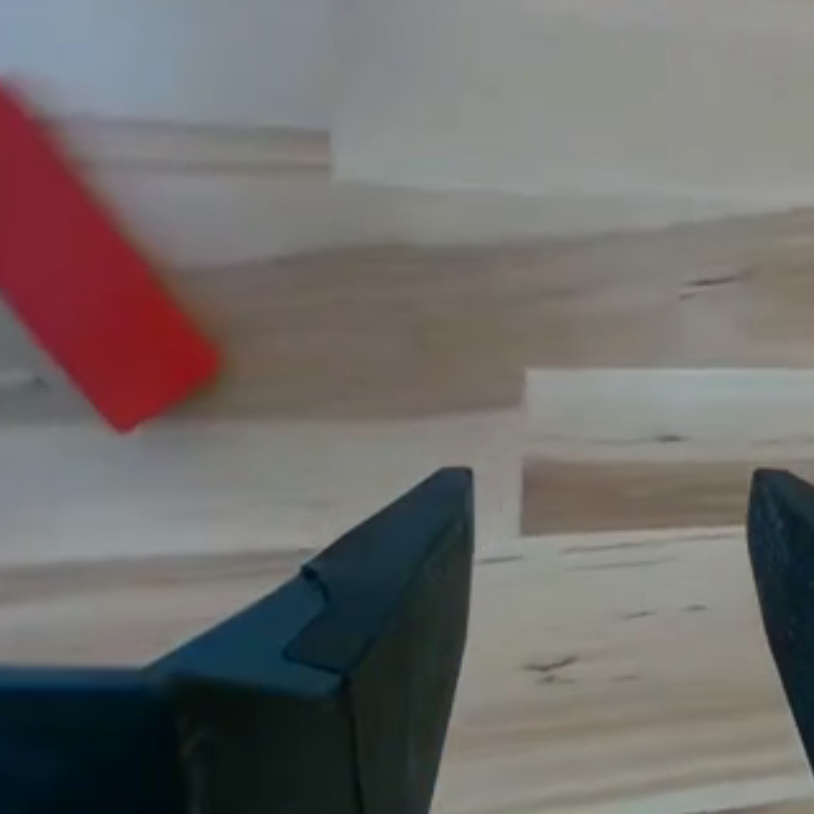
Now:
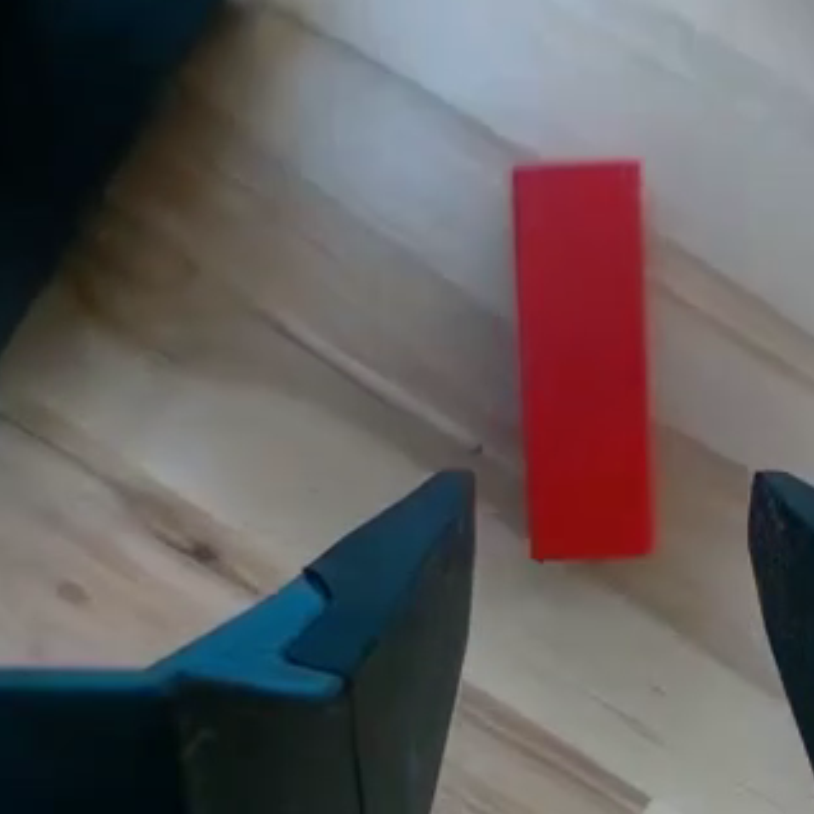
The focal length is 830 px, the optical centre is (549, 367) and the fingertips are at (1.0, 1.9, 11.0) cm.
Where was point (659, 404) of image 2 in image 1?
[155, 256]
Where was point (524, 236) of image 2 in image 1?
out of view
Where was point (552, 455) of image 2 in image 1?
[79, 348]
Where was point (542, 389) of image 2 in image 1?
[27, 302]
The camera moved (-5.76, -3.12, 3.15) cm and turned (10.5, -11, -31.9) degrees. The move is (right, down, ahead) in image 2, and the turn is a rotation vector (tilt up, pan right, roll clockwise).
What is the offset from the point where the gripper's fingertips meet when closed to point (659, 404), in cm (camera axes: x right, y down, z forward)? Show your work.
Match in image 1: (155, 256)
Lens distortion: small
With the camera's turn undone = (155, 256) rotated by (-10.5, 11, 31.9) degrees = (403, 270)
Shift in x = 403 - 659 = -256 px
Pixels from centre = 403 - 549 = -146 px
Depth = (focal length * move right - pixels from centre * move ahead) / shift = (830 * (-5.76) - (-146) * 3.15) / (-256) = (-4780.8 - (-459.9)) / (-256) = -4320.9 / (-256) = 16.9 cm
Right of the camera = (x - centre x) * depth / focal length = (659 - 549) * 16.9 / 830 = 2.2 cm
Down from the camera = (y - centre y) * depth / focal length = (404 - 367) * 16.9 / 830 = 0.8 cm
Offset = (right, down, depth) - fingertips = (2.2, 0.8, 16.9) - (1.0, 1.9, 11.0) = (1.2, -1.1, 5.9) cm
Between the fingers? no
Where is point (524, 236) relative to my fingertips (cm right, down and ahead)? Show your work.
Match in image 1: out of view, so can't triangulate
Depth by eye ~ 15.6 cm
Right of the camera = (x - centre x) * depth / focal length = (524 - 549) * 15.6 / 830 = -0.5 cm
Down from the camera = (y - centre y) * depth / focal length = (236 - 367) * 15.6 / 830 = -2.5 cm
Offset = (right, down, depth) - fingertips = (-0.5, -2.5, 15.6) - (1.0, 1.9, 11.0) = (-1.5, -4.4, 4.6) cm
Between the fingers? no
